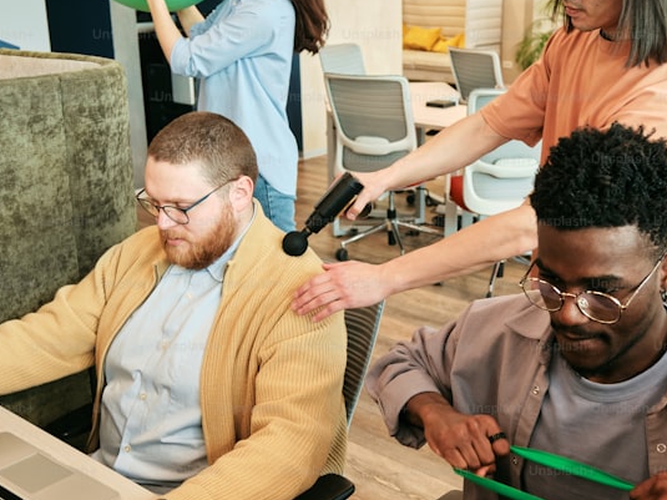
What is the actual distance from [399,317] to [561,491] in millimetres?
2854

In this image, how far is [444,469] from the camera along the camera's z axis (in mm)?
2808

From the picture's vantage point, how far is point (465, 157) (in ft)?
6.60

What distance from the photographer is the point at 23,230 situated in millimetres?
1806

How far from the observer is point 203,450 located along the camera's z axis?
165 centimetres

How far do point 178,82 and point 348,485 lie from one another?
16.6 feet

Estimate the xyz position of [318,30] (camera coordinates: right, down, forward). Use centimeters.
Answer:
(-5, -72, 284)

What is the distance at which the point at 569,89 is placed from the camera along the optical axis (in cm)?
176

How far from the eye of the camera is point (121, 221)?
200 cm

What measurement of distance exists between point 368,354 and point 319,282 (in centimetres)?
20

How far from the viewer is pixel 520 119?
1.95 metres

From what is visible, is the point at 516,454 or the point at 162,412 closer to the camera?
the point at 516,454

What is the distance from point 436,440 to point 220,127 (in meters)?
0.78

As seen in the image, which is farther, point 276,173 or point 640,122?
point 276,173

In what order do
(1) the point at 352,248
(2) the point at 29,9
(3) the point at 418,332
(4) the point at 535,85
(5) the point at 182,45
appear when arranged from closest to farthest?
1. (3) the point at 418,332
2. (4) the point at 535,85
3. (5) the point at 182,45
4. (2) the point at 29,9
5. (1) the point at 352,248

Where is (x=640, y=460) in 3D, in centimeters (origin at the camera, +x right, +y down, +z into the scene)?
(42, 29, 117)

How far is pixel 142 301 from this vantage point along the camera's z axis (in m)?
1.75

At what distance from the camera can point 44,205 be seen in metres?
1.83

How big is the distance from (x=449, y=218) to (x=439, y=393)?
128 inches

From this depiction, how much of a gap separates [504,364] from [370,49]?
6190 millimetres

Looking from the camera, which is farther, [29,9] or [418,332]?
[29,9]

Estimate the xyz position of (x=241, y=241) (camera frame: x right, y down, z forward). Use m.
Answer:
(-0.18, -0.02, 1.68)

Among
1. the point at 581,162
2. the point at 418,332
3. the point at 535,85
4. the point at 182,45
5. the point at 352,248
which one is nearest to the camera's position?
the point at 581,162
